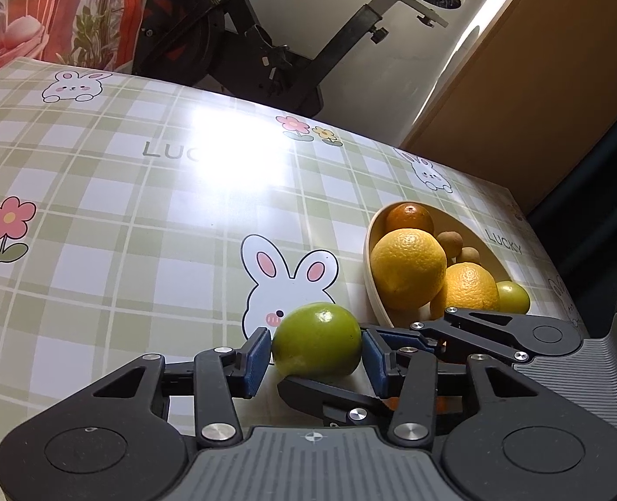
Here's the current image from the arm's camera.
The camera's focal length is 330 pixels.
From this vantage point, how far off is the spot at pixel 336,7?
Around 945 mm.

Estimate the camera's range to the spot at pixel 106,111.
About 242 mm from the camera.

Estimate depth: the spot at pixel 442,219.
I'd estimate 306 mm.

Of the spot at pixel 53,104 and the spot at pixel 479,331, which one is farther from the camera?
The spot at pixel 53,104 is farther.

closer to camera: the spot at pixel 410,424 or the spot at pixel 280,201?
The nearer one is the spot at pixel 410,424.

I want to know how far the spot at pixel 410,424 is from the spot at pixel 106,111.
Just about 324 mm.

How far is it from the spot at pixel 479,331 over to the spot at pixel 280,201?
Somewhere around 176 mm.

